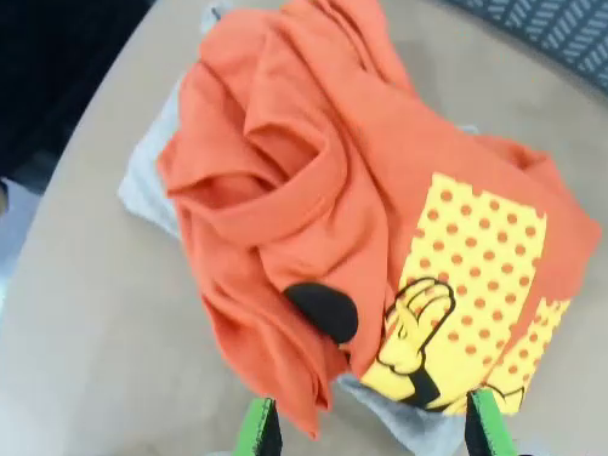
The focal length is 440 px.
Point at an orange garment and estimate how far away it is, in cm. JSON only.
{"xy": [310, 167], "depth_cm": 21.1}
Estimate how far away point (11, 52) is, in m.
0.267
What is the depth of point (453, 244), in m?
0.232
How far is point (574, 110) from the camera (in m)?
0.307
